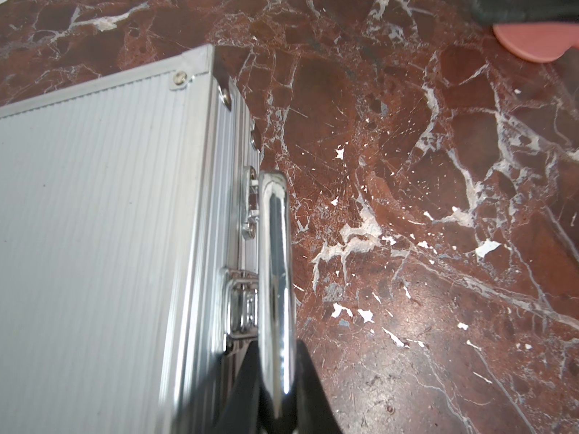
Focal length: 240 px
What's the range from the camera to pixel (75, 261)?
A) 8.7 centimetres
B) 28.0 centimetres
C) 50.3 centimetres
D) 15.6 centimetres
A
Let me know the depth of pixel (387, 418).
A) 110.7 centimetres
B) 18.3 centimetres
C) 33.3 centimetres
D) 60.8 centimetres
B
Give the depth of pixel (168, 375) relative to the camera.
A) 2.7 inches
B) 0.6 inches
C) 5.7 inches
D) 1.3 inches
A
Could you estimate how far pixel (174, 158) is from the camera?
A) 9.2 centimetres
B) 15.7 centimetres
A
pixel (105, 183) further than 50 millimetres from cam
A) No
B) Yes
B
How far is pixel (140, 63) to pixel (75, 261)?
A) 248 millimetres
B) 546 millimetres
A
